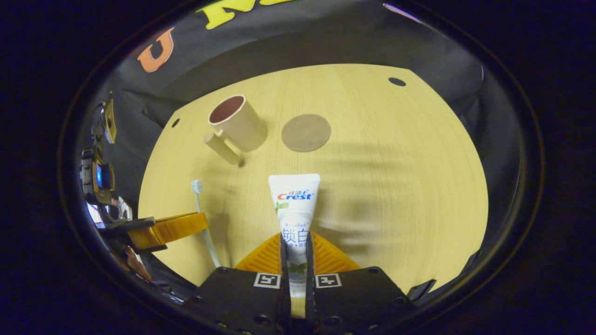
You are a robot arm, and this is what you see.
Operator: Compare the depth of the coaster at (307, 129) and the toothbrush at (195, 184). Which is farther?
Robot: the coaster
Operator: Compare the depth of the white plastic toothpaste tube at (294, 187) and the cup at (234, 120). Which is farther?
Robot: the cup
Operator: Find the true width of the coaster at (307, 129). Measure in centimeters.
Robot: It measures about 9.1 centimeters.
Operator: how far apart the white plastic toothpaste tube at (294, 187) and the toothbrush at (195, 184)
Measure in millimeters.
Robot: About 135 millimeters apart.
